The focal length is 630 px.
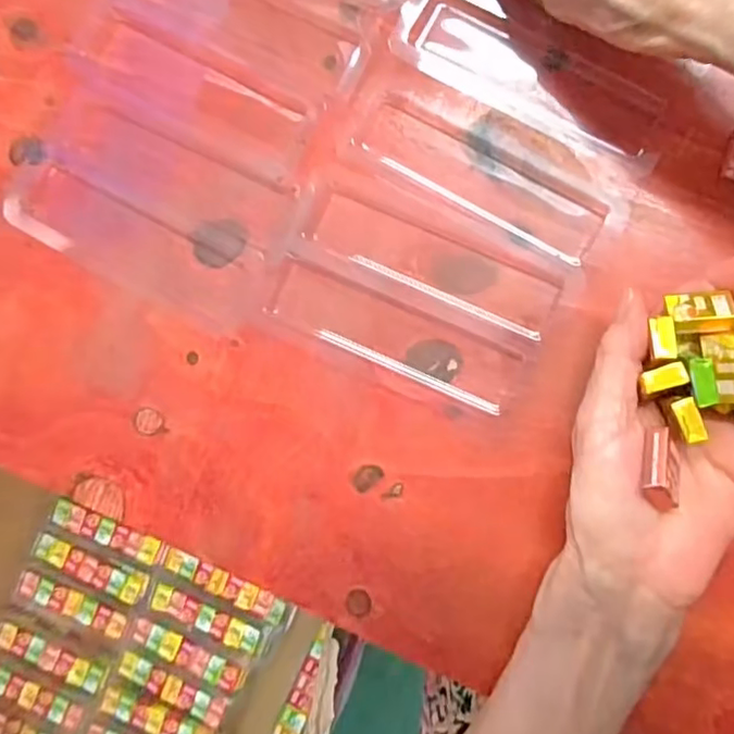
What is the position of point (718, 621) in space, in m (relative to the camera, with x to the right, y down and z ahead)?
(0.151, 0.108, 0.265)

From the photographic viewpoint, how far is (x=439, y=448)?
0.29 metres

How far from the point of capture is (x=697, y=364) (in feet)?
0.69

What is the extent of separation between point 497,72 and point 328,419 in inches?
7.30

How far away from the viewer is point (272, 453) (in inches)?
12.43

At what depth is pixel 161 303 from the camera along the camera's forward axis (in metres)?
0.33

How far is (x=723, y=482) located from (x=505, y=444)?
3.61 inches

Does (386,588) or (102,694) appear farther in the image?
(102,694)

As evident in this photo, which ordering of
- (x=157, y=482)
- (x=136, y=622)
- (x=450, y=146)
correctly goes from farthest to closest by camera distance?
(x=136, y=622) → (x=157, y=482) → (x=450, y=146)

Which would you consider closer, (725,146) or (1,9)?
(725,146)

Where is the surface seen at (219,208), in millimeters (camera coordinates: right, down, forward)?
(-73, -81, 320)

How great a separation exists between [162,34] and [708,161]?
280 mm

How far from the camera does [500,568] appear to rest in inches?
11.37

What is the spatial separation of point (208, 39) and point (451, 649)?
0.32 m

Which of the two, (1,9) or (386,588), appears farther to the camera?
(1,9)

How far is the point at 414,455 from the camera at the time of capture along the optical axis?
11.68 inches

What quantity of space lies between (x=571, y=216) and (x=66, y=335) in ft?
0.85

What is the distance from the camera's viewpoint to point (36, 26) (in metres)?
0.34

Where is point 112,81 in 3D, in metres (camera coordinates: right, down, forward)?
(-0.132, -0.151, 0.334)

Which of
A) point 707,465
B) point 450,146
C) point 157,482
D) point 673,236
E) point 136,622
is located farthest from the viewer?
point 136,622

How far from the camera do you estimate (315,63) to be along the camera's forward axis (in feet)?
1.00

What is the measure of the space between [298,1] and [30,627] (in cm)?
70.2

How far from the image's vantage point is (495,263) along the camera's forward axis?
0.932 ft
